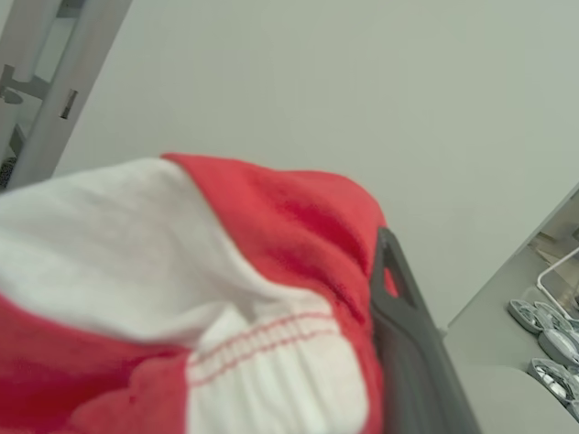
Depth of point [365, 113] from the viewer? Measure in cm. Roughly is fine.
Its depth is about 64 cm.
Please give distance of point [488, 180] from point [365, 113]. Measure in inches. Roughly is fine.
About 14 in apart.
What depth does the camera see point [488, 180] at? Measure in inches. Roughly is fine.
Its depth is about 33 in.
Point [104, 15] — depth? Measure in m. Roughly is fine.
Point [104, 15] sits about 0.47 m away.
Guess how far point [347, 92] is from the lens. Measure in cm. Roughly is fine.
It's about 61 cm away.
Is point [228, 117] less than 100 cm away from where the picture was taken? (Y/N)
Y
